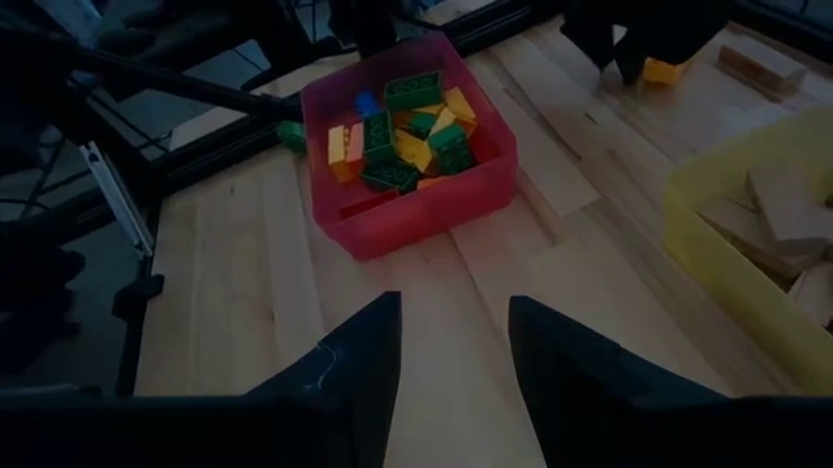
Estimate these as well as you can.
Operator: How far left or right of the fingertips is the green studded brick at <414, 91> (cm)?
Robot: About 1.8 centimetres left, I think.
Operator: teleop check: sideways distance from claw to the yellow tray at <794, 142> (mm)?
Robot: Best guess: 263 millimetres right.
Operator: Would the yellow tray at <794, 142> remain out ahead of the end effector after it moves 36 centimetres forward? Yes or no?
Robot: No
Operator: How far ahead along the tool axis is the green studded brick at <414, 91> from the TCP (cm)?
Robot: Still 39.6 centimetres.
